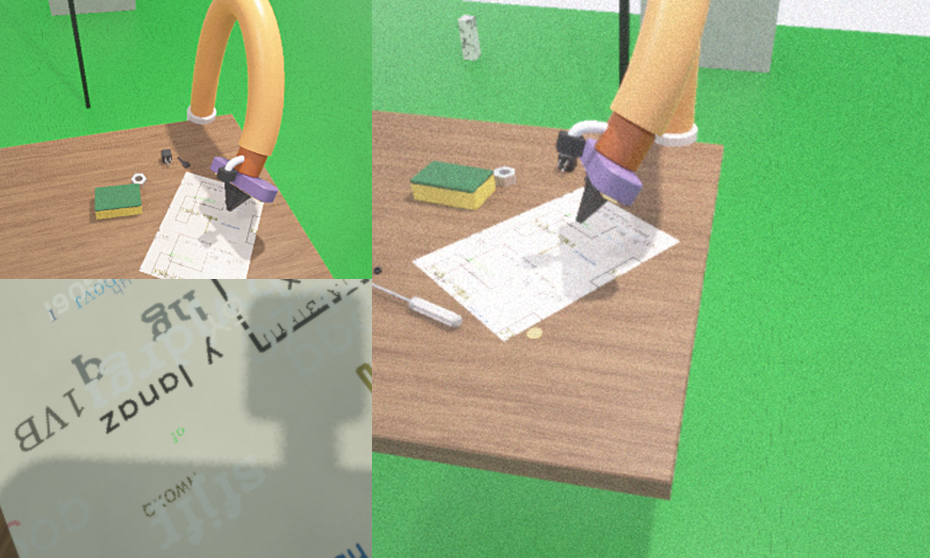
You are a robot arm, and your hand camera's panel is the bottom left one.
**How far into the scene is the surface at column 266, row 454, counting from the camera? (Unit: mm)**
~145 millimetres

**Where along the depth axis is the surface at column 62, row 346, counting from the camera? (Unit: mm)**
~177 millimetres

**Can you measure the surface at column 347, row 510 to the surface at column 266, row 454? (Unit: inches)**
~1.0 inches

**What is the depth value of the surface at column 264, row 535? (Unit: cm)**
~14.0 centimetres

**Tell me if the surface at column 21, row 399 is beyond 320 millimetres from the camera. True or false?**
false

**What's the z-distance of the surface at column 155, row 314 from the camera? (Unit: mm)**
~168 millimetres

